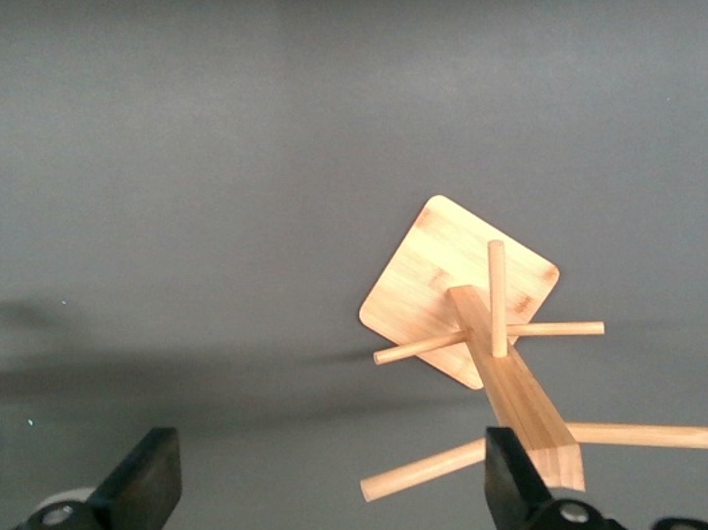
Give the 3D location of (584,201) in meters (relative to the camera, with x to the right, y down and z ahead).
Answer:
(0.240, -0.067, 0.537)

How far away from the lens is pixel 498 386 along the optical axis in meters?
0.30

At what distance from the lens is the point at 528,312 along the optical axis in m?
0.55

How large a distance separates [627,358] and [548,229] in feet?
0.55

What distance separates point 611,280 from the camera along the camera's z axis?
1.799 ft

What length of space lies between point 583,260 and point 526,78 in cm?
19.7

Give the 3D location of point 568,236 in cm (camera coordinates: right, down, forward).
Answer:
(22.5, -3.1, 54.4)

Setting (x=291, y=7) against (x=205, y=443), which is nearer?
(x=291, y=7)

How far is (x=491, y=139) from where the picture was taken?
53.4 cm

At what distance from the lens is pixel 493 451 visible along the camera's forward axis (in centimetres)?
14.1

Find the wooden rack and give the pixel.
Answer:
(487, 328)

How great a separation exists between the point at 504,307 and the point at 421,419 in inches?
11.68

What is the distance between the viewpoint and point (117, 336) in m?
0.59

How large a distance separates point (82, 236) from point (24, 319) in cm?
12.4

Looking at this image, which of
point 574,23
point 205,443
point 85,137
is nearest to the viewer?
point 574,23

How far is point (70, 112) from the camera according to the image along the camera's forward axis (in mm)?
557

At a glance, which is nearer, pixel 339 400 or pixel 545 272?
pixel 545 272

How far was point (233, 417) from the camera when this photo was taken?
1.966 feet
